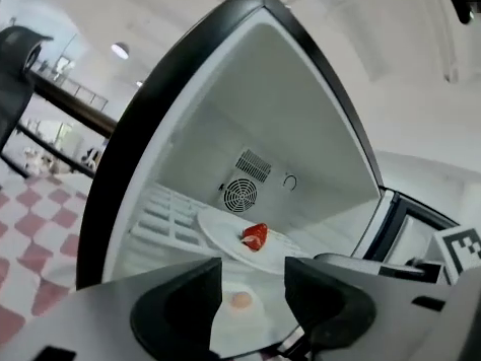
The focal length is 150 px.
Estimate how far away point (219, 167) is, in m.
0.31
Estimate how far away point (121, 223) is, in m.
0.08
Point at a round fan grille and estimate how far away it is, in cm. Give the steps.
Position in the image: (239, 196)
Edge pixels: (240, 178), (240, 211)
Size in the image = 211 - 178 = 33 px
True size ≈ 7.6 cm
Distance = focal length · true size / size in the image = 150 · 7.6 / 33 = 34.5 cm
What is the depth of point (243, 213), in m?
0.36
